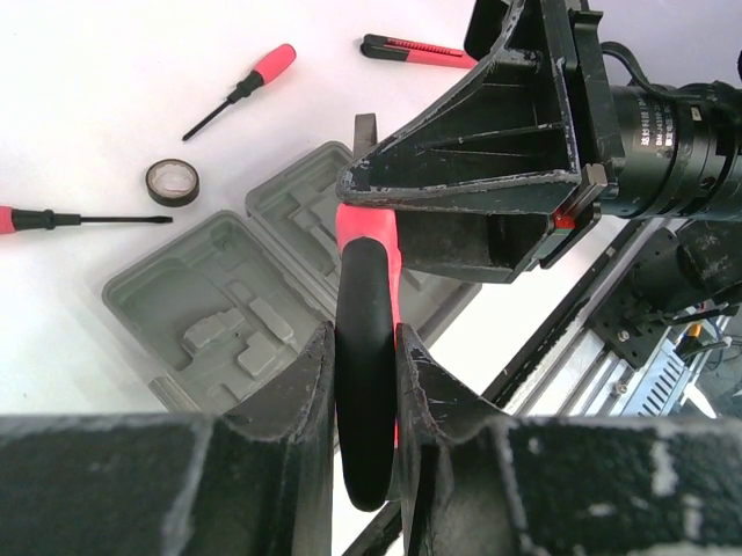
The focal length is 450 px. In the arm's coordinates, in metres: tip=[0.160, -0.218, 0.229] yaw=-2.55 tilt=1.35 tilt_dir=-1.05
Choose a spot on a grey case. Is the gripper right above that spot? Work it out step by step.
Grey case: at (230, 300)
Going straight down, the gripper lands at: (367, 335)
Offset right in the image ≈ -0.053 m
Offset up in the image ≈ 0.095 m
Image right, in the arm's axes = (cos(yaw), sin(yaw)) = (cos(-2.55), sin(-2.55)) = (-0.830, -0.558)
Image up, in the arm's axes = (-sin(yaw), cos(yaw)) = (0.558, -0.830)
Move = offset right · image right + offset up · image up = -0.053 · (-0.830, -0.558) + 0.095 · (0.558, -0.830) = (0.097, -0.049) m
New position = tip + move = (0.160, -0.218) + (0.097, -0.049) = (0.257, -0.267) m
Length of the move = √(0.097² + (-0.049)²) = 0.109 m
Lined up (within 0.02 m)? 0.109 ≥ 0.02, so no
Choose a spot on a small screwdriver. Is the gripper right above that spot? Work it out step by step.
Small screwdriver: at (279, 58)
Going straight down, the gripper lands at: (367, 335)
Offset right in the image ≈ -0.040 m
Offset up in the image ≈ 0.364 m
Image right, in the arm's axes = (cos(yaw), sin(yaw)) = (cos(-2.55), sin(-2.55)) = (-0.830, -0.558)
Image up, in the arm's axes = (-sin(yaw), cos(yaw)) = (0.558, -0.830)
Move = offset right · image right + offset up · image up = -0.040 · (-0.830, -0.558) + 0.364 · (0.558, -0.830) = (0.236, -0.280) m
New position = tip + move = (0.160, -0.218) + (0.236, -0.280) = (0.396, -0.498) m
Length of the move = √(0.236² + (-0.280)²) = 0.366 m
Lined up (within 0.02 m)? 0.366 ≥ 0.02, so no
